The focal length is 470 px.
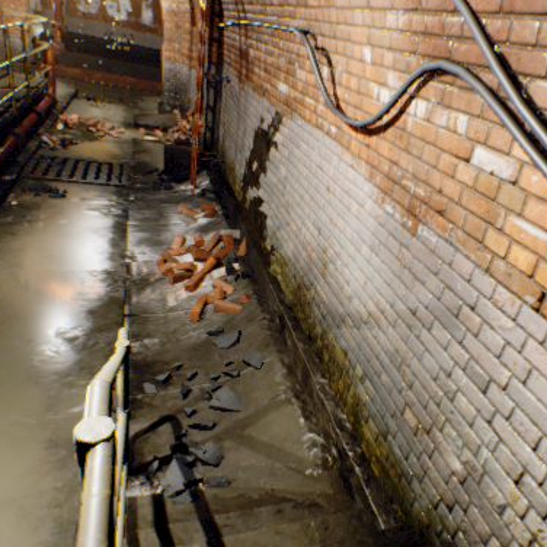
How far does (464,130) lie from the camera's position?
1.93m

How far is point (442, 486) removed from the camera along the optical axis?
2098mm

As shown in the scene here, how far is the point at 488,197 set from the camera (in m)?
1.80

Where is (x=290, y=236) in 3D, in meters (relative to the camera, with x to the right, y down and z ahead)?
(0.19, -0.35, 4.56)

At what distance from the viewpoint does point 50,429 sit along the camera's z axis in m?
3.82

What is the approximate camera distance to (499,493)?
1726 mm

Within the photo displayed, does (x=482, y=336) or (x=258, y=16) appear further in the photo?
(x=258, y=16)

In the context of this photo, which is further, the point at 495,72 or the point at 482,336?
the point at 482,336

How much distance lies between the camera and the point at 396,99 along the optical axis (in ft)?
7.76

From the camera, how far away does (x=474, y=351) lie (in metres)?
1.89

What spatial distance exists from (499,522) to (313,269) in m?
2.49

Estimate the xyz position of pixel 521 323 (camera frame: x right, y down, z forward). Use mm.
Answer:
(939, 190, 1624)

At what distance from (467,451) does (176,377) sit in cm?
288

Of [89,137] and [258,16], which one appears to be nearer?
[258,16]

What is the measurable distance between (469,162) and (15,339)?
4.41 m

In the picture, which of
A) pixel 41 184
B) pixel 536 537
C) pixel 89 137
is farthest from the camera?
pixel 89 137

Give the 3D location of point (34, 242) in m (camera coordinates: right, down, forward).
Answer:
(-2.98, -0.38, 6.59)

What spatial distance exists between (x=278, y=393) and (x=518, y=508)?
2347mm

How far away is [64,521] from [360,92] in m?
3.32

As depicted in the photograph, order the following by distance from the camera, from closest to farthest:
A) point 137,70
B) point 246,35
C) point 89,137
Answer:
point 246,35 → point 89,137 → point 137,70

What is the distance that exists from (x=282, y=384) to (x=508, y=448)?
7.67 ft

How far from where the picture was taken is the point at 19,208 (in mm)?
7482

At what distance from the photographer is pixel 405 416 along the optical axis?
2446 millimetres
